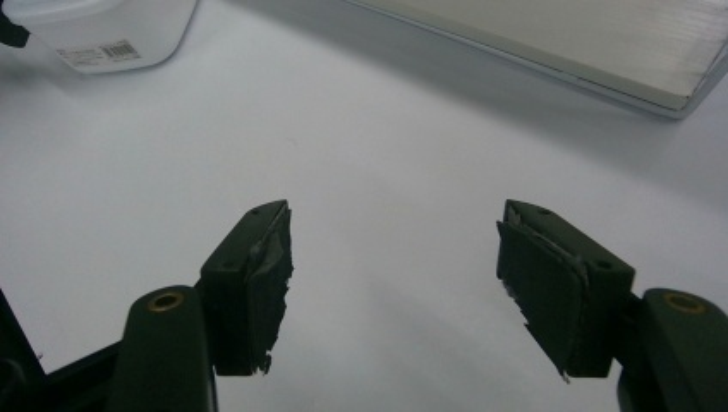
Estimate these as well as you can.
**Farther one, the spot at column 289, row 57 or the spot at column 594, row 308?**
spot at column 289, row 57

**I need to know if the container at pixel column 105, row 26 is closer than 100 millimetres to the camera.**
nope

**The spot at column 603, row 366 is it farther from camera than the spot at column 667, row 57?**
nope

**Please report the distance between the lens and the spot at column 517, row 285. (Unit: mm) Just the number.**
90

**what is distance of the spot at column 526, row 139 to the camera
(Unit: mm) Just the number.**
207

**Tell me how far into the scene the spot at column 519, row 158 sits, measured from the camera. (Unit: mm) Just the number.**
203

